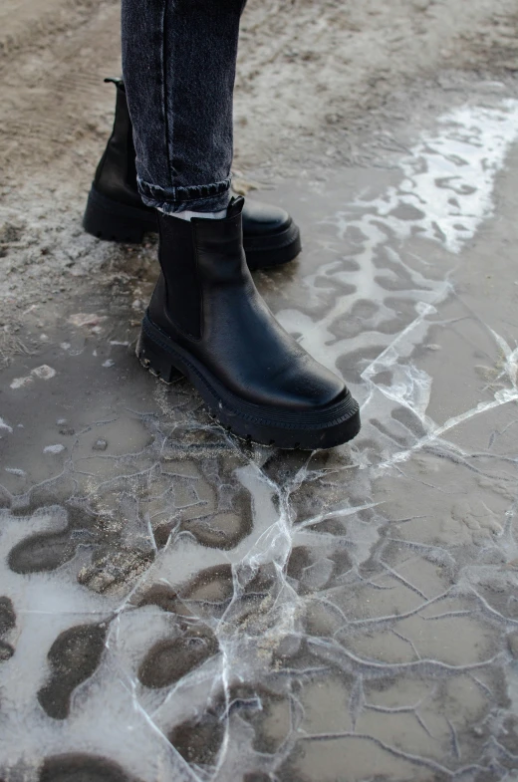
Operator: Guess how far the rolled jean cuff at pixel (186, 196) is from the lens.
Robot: Approximately 1.33 meters
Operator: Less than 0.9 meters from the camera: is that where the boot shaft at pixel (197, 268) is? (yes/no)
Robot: No
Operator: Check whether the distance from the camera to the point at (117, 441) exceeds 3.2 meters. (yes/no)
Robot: No
